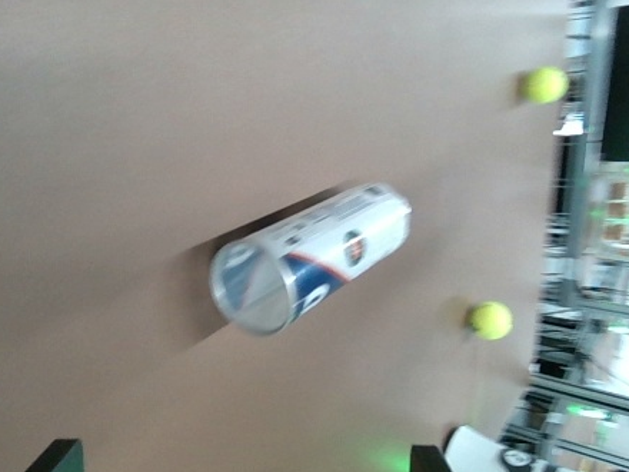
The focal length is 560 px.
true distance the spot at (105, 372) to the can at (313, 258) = 7in
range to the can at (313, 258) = 16in
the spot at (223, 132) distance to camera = 16in
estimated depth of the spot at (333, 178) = 22in
